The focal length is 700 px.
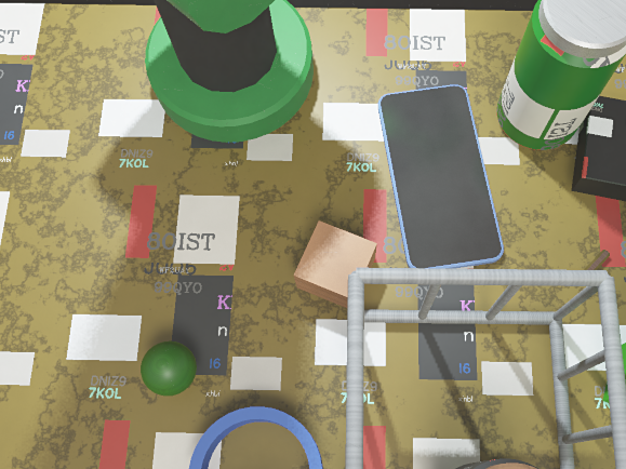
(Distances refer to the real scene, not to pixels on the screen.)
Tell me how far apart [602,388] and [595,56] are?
24.2 centimetres

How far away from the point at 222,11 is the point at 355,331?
214mm

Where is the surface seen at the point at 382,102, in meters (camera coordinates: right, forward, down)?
(0.059, 0.593, -0.112)

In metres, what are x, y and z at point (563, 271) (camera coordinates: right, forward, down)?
(0.153, 0.420, 0.023)

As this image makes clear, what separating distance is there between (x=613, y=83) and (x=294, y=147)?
0.923 feet

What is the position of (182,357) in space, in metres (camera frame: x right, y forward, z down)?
(-0.093, 0.503, 0.088)

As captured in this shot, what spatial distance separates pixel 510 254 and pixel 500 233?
0.062 ft

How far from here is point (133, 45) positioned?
24.94 inches

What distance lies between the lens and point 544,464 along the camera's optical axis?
1.630 ft

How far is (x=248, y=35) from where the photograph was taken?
20.37 inches

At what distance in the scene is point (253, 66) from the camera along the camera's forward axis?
21.78 inches

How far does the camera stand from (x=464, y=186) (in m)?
0.56

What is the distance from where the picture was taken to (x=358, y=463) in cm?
38.9

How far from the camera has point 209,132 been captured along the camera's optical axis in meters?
0.58

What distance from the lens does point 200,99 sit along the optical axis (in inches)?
22.51

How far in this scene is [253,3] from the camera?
0.46 meters
